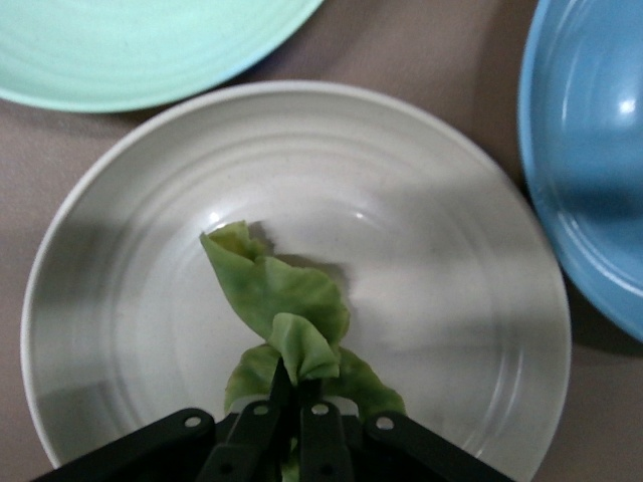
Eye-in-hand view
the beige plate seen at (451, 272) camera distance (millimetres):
153
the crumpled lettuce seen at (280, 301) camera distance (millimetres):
141
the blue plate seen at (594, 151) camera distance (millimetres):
151
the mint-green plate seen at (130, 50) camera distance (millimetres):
139
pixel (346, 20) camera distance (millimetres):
146
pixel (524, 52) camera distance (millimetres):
143
